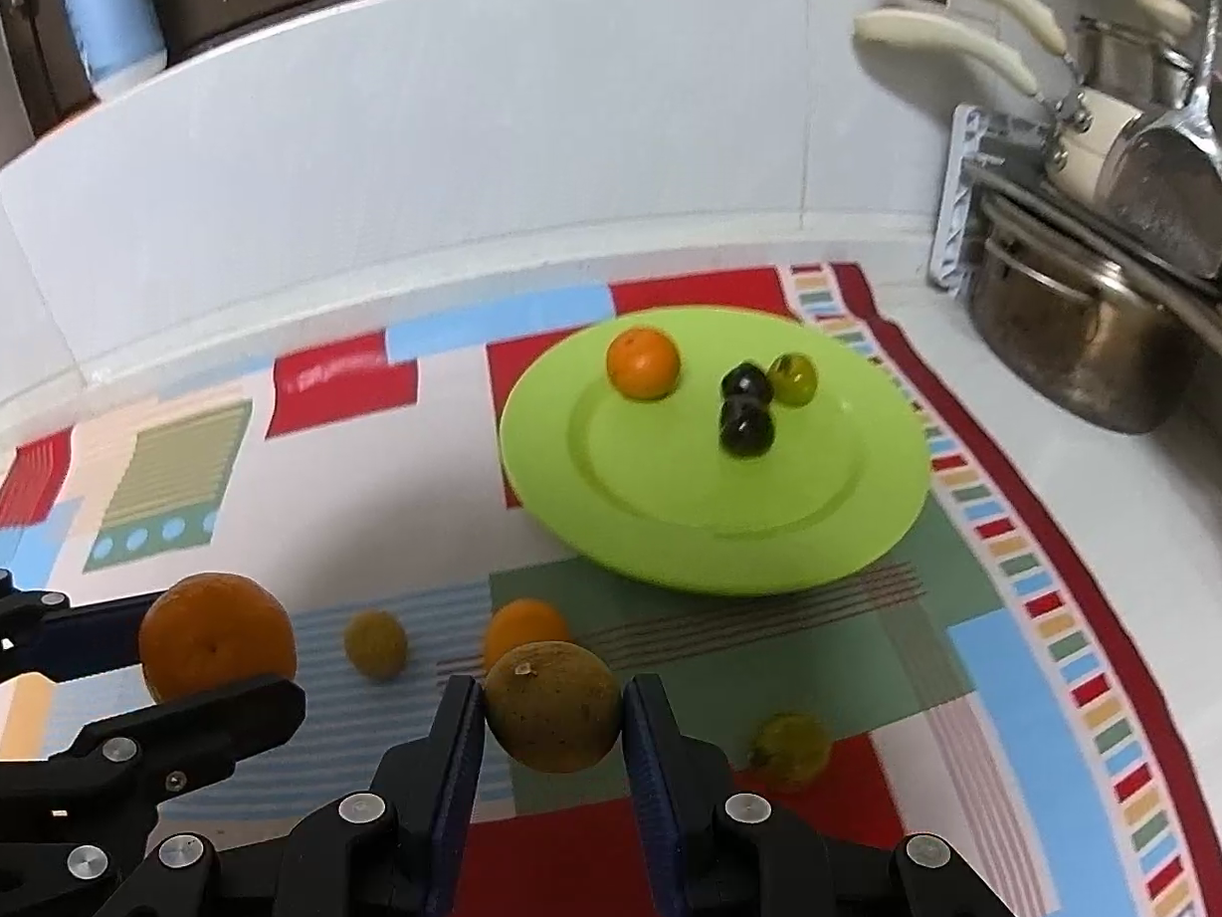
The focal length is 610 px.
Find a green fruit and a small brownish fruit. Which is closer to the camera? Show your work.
Green fruit: pixel (790, 745), depth ≈ 18.0 cm
Small brownish fruit: pixel (375, 642), depth ≈ 23.0 cm
Compare the depths: 18.0 < 23.0
Closer to the camera: green fruit
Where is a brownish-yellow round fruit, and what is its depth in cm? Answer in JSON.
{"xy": [554, 705], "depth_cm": 11.0}
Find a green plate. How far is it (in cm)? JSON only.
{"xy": [863, 521], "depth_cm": 24.7}
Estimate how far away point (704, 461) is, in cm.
29.8
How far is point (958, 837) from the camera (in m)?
0.16
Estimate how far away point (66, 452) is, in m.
0.39
